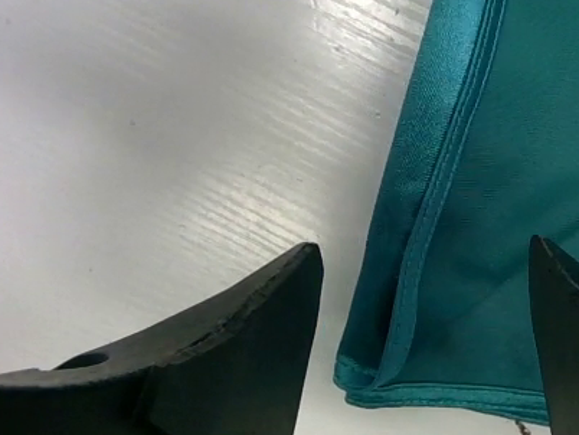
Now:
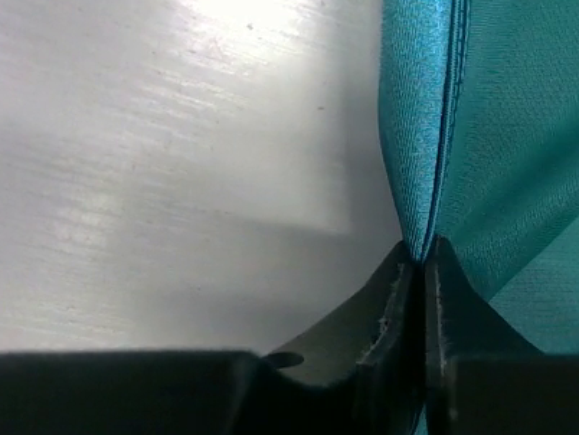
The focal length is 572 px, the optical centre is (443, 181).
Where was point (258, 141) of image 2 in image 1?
[328, 131]
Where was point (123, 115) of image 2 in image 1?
[240, 98]
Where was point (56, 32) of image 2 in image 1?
[210, 35]
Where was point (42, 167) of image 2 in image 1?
[182, 125]
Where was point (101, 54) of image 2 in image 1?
[235, 53]
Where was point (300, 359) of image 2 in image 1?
on the gripper
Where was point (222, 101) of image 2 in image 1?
[308, 98]
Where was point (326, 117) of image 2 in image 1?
[380, 121]
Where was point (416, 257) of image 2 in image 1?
on the gripper
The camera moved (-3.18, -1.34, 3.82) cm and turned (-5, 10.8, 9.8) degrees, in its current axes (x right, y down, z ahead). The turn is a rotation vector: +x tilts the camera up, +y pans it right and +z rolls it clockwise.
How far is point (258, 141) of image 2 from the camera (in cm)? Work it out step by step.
In image 1: (328, 131)
Lens distortion: small
Corrected for the turn = (328, 131) rotated by (5, -10.8, -9.8) degrees = (197, 107)
Disparity in x = 197 - 258 = -61 px
Pixels from centre = 197 - 443 = -246 px
Depth = (focal length * move right - pixels from centre * move ahead) / disparity = (572 * (-3.18) - (-246) * 3.82) / (-61) = (-1818.96 - (-939.72)) / (-61) = -879.24 / (-61) = 14.4 cm
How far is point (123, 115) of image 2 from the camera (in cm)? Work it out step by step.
In image 1: (240, 98)
Lens distortion: small
Corrected for the turn = (240, 98) rotated by (5, -10.8, -9.8) degrees = (87, 86)
Disparity in x = 87 - 123 = -36 px
Pixels from centre = 87 - 443 = -356 px
Depth = (focal length * move right - pixels from centre * move ahead) / disparity = (572 * (-3.18) - (-356) * 3.82) / (-36) = (-1818.96 - (-1359.92)) / (-36) = -459.04 / (-36) = 12.8 cm
